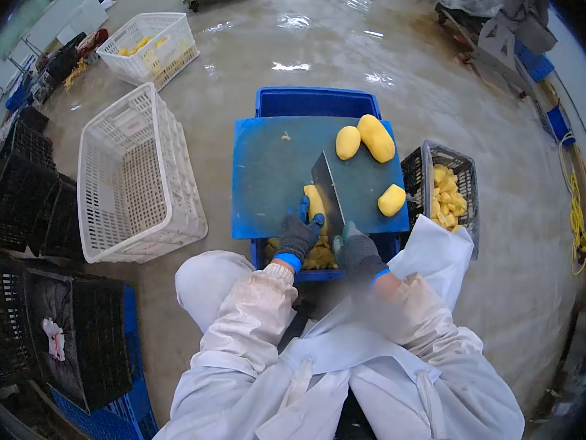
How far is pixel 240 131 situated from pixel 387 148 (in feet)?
1.284

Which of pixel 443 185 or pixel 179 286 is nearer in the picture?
pixel 179 286

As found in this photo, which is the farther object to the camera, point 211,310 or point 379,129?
point 379,129

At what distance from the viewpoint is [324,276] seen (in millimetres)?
561

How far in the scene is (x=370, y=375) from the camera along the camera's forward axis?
7.67 inches

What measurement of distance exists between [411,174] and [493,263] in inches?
27.14

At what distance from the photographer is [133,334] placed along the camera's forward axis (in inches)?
25.65

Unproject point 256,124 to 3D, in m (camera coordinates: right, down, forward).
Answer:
(-0.098, -0.262, 0.571)

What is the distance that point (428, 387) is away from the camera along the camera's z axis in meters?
0.162

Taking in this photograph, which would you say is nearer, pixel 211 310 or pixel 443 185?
pixel 211 310

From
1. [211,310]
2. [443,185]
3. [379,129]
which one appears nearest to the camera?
[211,310]

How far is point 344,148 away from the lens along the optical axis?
54.6cm

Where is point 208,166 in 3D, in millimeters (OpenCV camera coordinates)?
(-373, -238, 929)

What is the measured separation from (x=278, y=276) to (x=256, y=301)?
0.056 m

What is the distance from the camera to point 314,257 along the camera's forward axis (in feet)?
2.179

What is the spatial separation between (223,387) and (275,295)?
0.175 m

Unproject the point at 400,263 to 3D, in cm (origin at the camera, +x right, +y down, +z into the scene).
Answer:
(23.9, 9.6, 45.4)

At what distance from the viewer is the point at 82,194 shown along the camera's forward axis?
1.710 feet

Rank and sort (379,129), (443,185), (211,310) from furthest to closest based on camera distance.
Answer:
(443,185)
(379,129)
(211,310)

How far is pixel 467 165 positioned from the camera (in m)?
0.697

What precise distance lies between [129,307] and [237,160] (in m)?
0.720

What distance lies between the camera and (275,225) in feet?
1.788

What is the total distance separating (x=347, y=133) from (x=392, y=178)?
169mm
